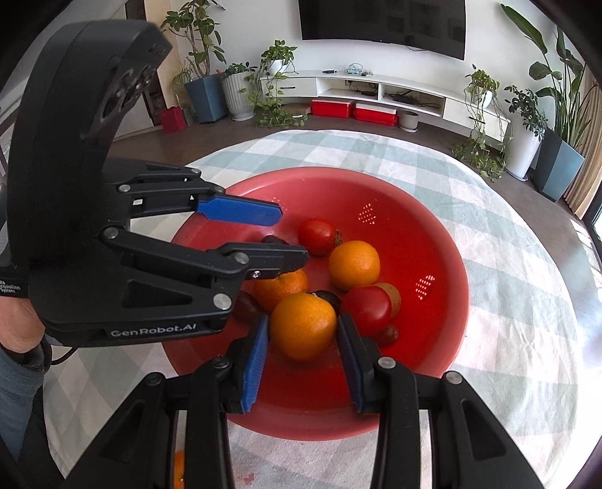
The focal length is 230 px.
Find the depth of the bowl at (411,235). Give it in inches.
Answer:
It's roughly 6.2 inches from the lens.
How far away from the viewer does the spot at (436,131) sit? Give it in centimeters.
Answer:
It's roughly 151.1 centimeters from the lens.
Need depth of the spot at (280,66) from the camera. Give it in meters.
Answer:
That's 1.430 meters.
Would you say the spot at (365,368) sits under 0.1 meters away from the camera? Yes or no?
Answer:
yes
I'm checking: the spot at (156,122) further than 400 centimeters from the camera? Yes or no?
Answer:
no
